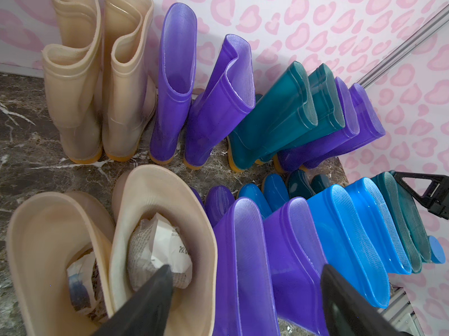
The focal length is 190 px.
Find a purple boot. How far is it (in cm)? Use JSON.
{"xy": [179, 29], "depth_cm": 27.0}
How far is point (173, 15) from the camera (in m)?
0.275
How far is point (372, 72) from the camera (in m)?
0.739
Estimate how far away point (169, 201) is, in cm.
21.1
